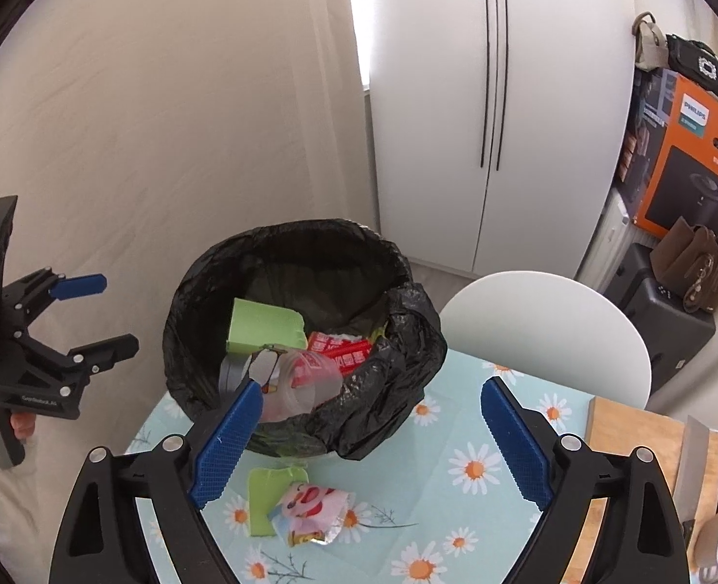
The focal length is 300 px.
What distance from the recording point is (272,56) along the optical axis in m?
0.57

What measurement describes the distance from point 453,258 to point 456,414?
3.893 feet

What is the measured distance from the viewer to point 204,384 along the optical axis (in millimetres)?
255

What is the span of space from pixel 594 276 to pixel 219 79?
137.8 cm

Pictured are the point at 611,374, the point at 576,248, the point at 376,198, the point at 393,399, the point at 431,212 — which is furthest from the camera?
the point at 376,198

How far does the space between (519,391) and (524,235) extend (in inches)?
39.44

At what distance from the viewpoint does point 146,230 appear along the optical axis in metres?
0.48

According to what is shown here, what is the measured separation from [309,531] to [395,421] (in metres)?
0.14

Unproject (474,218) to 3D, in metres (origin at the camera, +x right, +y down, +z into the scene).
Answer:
(0.499, -0.322, 1.207)

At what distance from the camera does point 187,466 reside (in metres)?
0.06

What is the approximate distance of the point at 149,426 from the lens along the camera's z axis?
1.152 feet

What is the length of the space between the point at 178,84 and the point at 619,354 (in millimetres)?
908

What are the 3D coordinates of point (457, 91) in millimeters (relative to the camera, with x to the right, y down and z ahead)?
(349, -723, 860)

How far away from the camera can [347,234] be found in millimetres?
320

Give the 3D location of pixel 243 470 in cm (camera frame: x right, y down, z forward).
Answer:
(-14.8, 22.3, 30.9)

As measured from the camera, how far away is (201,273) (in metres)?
0.29

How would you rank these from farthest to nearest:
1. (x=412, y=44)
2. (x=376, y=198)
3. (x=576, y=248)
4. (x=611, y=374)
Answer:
(x=376, y=198)
(x=576, y=248)
(x=412, y=44)
(x=611, y=374)

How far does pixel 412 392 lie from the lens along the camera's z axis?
200mm

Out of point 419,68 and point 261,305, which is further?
point 419,68

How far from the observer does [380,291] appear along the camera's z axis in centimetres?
32.9

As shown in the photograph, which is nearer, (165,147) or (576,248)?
(165,147)

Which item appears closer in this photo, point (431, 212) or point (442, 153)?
point (442, 153)

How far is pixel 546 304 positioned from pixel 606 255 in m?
0.79
